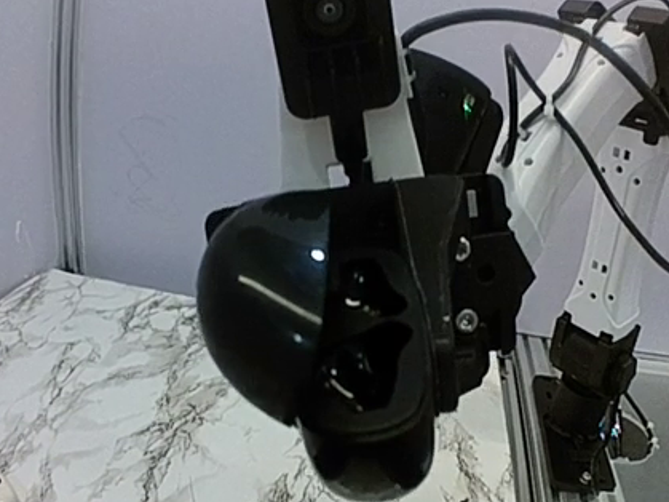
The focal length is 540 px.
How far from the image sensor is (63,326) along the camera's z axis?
64.6 cm

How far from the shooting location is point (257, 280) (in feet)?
0.233

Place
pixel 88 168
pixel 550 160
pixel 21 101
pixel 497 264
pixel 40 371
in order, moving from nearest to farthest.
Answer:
pixel 497 264 < pixel 550 160 < pixel 40 371 < pixel 21 101 < pixel 88 168

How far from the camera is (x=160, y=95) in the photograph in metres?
0.740

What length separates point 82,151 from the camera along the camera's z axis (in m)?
0.801

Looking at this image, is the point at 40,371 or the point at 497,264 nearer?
the point at 497,264

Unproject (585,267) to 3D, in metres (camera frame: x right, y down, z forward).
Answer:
(0.228, 0.015, 0.454)

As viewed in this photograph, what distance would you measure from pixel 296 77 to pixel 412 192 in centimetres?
4.8

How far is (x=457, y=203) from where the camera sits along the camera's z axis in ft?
0.462

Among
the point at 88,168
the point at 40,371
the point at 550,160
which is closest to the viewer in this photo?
the point at 550,160

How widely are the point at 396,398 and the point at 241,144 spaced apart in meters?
0.703

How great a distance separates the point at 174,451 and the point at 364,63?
1.414 ft

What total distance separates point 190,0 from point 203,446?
57.6 cm

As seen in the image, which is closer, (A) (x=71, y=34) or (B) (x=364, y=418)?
(B) (x=364, y=418)

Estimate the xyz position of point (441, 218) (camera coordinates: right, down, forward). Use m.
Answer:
(0.027, -0.008, 0.133)

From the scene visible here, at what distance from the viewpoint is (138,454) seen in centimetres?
45.7

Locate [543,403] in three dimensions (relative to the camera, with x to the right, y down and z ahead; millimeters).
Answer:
(241, 176, 575)

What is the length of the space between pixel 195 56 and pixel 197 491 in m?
0.562

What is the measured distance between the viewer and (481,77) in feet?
2.100

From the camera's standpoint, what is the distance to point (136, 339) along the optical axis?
64.3 centimetres

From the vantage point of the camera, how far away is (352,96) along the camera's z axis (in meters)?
0.156

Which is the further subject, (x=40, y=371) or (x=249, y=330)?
(x=40, y=371)

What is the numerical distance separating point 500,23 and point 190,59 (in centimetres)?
42.3
